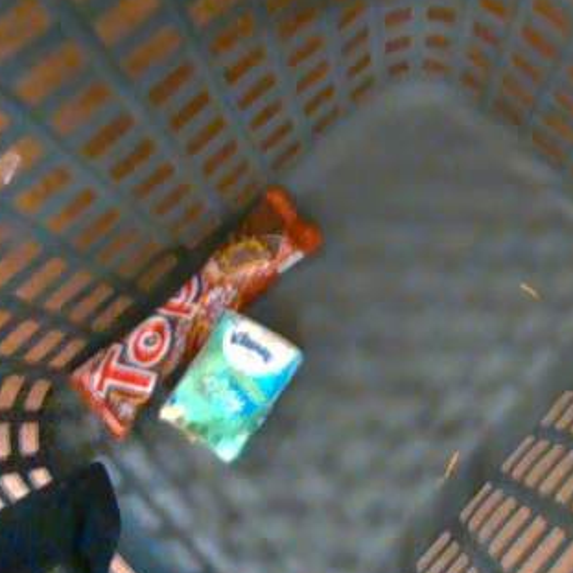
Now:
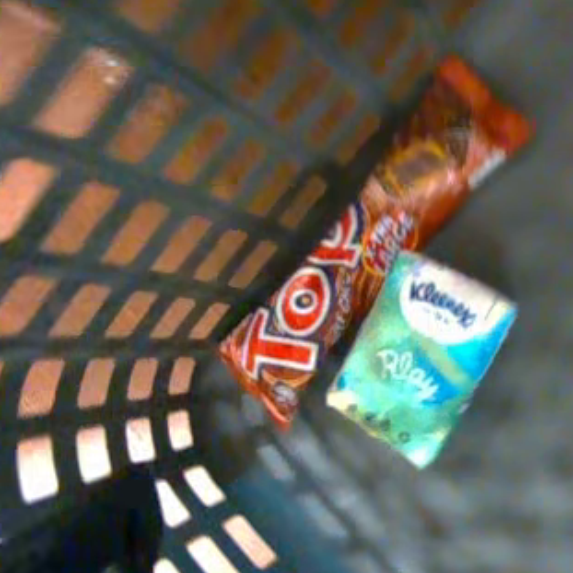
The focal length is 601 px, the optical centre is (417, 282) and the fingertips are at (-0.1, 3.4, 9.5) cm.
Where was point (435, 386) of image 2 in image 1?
[243, 402]
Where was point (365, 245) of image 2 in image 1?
[201, 305]
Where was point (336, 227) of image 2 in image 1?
[181, 290]
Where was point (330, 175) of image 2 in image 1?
[181, 255]
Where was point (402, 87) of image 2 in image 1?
[238, 203]
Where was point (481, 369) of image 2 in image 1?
[275, 392]
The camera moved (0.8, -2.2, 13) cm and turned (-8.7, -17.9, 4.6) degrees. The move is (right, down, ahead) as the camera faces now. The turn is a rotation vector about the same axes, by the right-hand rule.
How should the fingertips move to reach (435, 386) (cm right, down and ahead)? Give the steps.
Same point in image 1: (243, 402)
Lens distortion: small
Without the rotation = (243, 402) rotated by (8.7, 17.9, -4.6) degrees = (443, 311)
Disparity in y = 311 - 386 = -75 px
Pixels from centre = 311 - 282 = 29 px
Depth = (focal length * move down - pixels from centre * move ahead) / disparity = (601 * (-2.2) - 29 * 13) / (-75) = (-1322.2 - 377) / (-75) = -1699.2 / (-75) = 22.7 cm
Right of the camera = (x - centre x) * depth / focal length = (435 - 417) * 22.7 / 601 = 0.7 cm
Down from the camera = (y - centre y) * depth / focal length = (386 - 282) * 22.7 / 601 = 3.9 cm
Offset = (right, down, depth) - fingertips = (0.7, 3.9, 22.7) - (-0.1, 3.4, 9.5) = (0.8, 0.5, 13.2) cm
Would the fingertips close on that exact spot? no
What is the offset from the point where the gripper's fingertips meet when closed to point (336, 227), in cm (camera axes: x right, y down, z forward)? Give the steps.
Same point in image 1: (181, 290)
Lens distortion: small
Without the rotation = (181, 290) rotated by (8.7, 17.9, -4.6) degrees = (377, 211)
Disparity in x = 377 - 336 = 41 px
Pixels from centre = 377 - 417 = -40 px
Depth = (focal length * move right - pixels from centre * move ahead) / disparity = (601 * 0.8 - (-40) * 13) / 41 = (480.8 - (-520)) / 41 = 1000.8 / 41 = 24.4 cm
Right of the camera = (x - centre x) * depth / focal length = (336 - 417) * 24.4 / 601 = -3.3 cm
Down from the camera = (y - centre y) * depth / focal length = (227 - 282) * 24.4 / 601 = -2.2 cm
Offset = (right, down, depth) - fingertips = (-3.3, -2.2, 24.4) - (-0.1, 3.4, 9.5) = (-3.2, -5.6, 14.9) cm
Would the fingertips close on that exact spot? no
